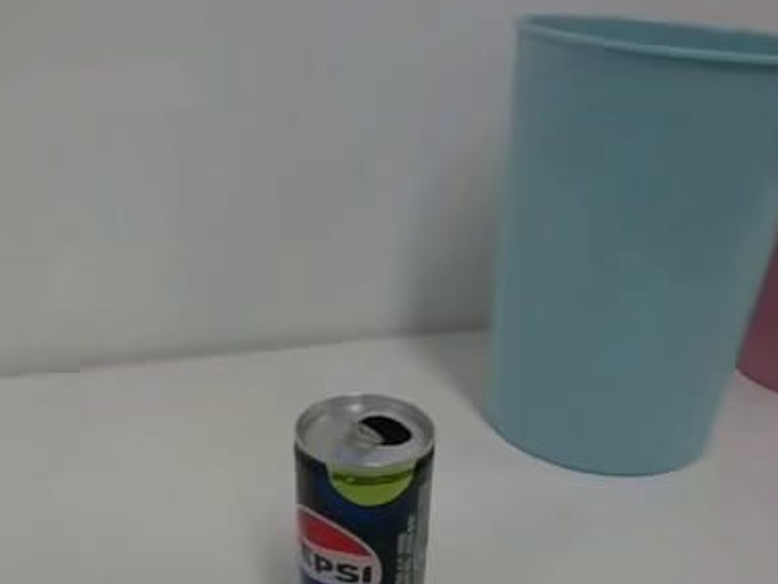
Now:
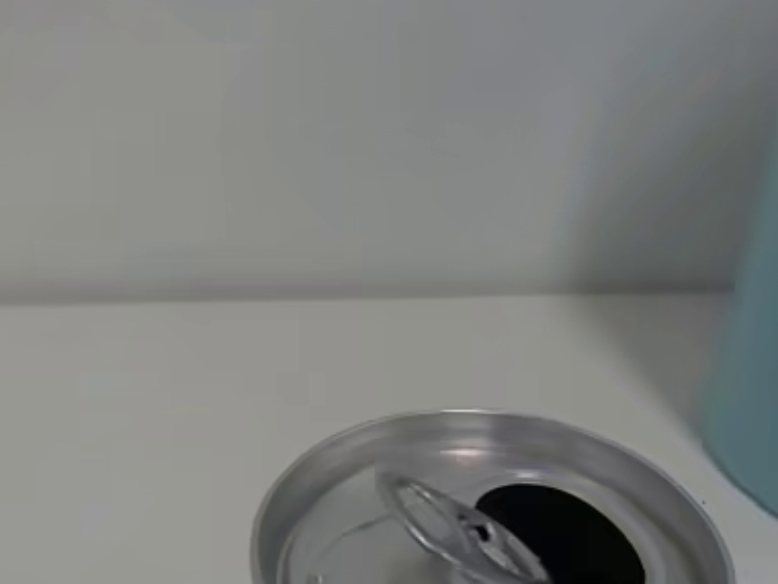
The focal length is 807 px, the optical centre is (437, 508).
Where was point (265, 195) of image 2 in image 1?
[207, 292]
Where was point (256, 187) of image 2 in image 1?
[202, 287]
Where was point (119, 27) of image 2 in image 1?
[115, 203]
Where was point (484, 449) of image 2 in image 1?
[359, 406]
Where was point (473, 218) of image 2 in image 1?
[340, 294]
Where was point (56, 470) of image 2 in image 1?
[118, 466]
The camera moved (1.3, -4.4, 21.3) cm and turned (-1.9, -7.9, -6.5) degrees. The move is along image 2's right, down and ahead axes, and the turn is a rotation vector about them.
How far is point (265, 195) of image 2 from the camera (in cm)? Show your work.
In image 1: (207, 292)
Lens distortion: small
Without the rotation = (207, 292) rotated by (1.9, 7.9, 6.5) degrees = (348, 251)
Parallax in x = 348 − 265 = 83 px
Pixels from centre = 348 − 437 = -89 px
Depth = (focal length × move right − pixels from centre × move ahead) ÷ parallax = (807 × 1.3 − (-89) × 21.3) ÷ 83 = (1049.1 − (-1895.7)) ÷ 83 = 2944.8 ÷ 83 = 35.5 cm
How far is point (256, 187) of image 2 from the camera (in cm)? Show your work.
In image 1: (202, 287)
Lens distortion: small
Without the rotation = (202, 287) rotated by (1.9, 7.9, 6.5) degrees = (344, 246)
Parallax in x = 344 − 256 = 88 px
Pixels from centre = 344 − 437 = -93 px
Depth = (focal length × move right − pixels from centre × move ahead) ÷ parallax = (807 × 1.3 − (-93) × 21.3) ÷ 88 = (1049.1 − (-1980.9)) ÷ 88 = 3030 ÷ 88 = 34.4 cm
